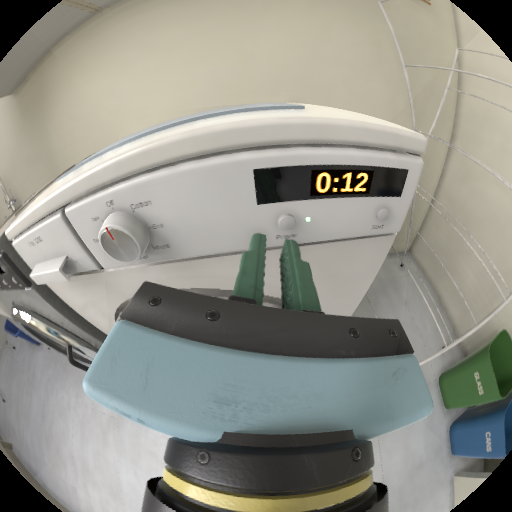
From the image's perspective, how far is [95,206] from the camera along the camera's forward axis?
0.440 feet

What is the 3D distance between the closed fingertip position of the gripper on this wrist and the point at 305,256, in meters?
0.074

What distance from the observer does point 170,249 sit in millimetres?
183

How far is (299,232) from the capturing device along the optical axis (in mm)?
181

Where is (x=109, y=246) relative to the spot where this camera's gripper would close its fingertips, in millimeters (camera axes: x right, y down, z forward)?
(-151, -2, -7)

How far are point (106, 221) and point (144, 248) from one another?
0.149 ft

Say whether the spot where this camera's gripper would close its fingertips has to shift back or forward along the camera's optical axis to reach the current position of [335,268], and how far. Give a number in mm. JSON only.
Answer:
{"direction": "forward", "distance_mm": 81}

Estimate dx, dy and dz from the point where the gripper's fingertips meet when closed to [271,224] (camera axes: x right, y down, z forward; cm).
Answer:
(0.0, -2.1, 2.0)

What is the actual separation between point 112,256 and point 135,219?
48 mm

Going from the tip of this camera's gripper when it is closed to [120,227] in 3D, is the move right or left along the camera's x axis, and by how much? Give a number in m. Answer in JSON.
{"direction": "left", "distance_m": 0.127}

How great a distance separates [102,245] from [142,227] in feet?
0.153

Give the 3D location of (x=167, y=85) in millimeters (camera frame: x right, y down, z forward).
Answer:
(-288, -555, 408)

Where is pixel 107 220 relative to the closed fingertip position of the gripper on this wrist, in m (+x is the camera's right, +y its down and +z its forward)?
(-0.146, -0.025, -0.017)

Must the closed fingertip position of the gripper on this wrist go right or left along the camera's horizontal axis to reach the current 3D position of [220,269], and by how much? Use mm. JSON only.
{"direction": "left", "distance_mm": 54}

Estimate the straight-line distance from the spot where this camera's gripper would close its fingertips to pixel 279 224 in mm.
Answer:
27

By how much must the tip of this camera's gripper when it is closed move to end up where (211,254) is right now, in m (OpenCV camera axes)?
(-0.059, 0.005, 0.042)

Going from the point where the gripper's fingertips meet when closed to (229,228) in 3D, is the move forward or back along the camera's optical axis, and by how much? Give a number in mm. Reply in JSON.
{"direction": "forward", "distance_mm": 19}

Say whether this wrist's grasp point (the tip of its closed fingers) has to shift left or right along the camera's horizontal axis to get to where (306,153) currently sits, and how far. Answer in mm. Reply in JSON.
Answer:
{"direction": "right", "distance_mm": 24}

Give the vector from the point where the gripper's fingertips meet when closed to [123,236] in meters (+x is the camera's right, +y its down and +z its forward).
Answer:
(-0.128, -0.010, -0.013)

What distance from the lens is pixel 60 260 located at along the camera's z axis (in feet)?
0.539
